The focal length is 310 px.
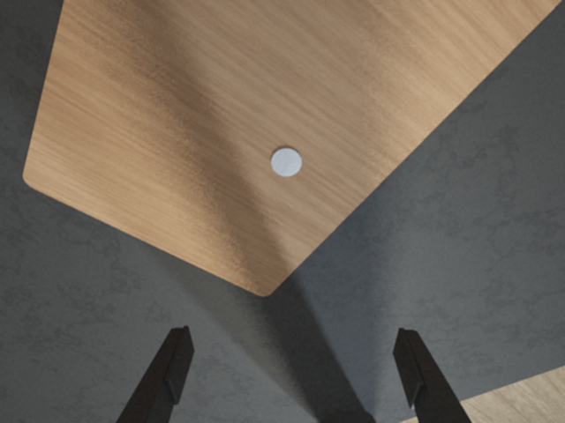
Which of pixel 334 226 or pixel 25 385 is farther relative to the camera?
pixel 25 385

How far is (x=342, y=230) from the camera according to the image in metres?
0.290

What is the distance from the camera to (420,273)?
31.8 centimetres

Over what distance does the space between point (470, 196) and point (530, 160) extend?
0.049 metres

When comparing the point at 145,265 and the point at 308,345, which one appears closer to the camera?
the point at 145,265

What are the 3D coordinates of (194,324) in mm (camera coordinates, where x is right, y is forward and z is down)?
(-106, 374, 136)

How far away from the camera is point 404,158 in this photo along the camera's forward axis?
0.811ft

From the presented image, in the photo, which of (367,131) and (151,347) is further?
(151,347)

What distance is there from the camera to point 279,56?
8.25 inches

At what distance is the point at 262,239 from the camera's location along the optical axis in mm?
297

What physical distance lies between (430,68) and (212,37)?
0.483 feet

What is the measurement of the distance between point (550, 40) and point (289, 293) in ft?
0.968

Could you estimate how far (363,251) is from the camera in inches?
11.96

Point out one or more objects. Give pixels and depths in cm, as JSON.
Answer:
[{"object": "coin", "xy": [286, 161], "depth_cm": 25.0}]

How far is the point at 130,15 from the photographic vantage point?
7.82 inches

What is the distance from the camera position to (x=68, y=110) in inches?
9.19

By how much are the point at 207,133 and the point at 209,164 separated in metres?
0.026

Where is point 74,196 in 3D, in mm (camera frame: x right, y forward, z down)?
(-184, 276, -14)
